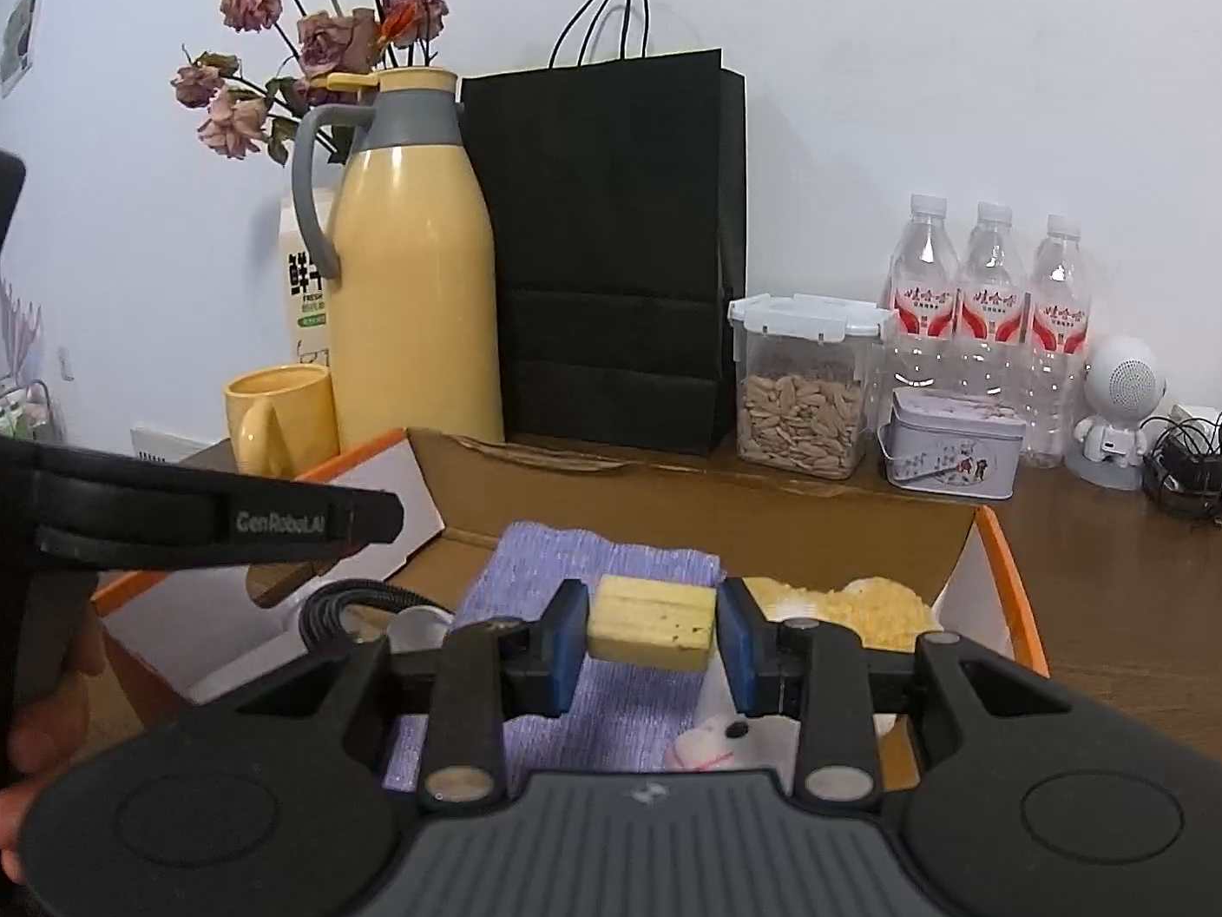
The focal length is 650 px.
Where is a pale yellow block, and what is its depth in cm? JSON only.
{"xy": [653, 624], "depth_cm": 14.0}
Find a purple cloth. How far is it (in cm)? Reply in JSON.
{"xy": [624, 718], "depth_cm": 19.7}
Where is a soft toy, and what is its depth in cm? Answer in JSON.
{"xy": [884, 612], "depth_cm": 22.8}
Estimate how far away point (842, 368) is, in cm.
45.7
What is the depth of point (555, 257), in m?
0.532
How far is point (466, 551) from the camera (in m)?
0.370
